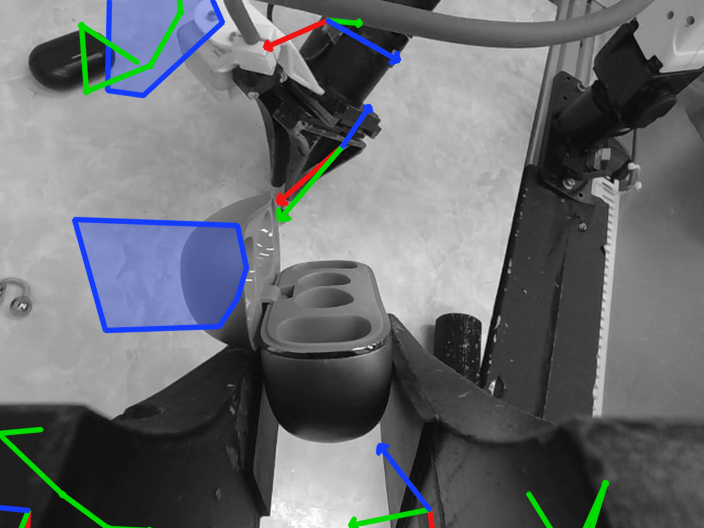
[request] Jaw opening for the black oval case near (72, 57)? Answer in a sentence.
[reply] In reality, the black oval case near (72, 57) is 0.041 m wide.
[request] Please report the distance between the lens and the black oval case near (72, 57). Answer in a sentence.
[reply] The black oval case near (72, 57) has a depth from the camera of 0.372 m.
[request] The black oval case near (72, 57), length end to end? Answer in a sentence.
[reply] Taking its longest dimension, the black oval case near (72, 57) measures about 0.066 m.
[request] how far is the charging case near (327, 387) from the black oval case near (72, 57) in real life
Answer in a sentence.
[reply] The segment joining the black oval case near (72, 57) and the charging case near (327, 387) has a length of 0.396 m.
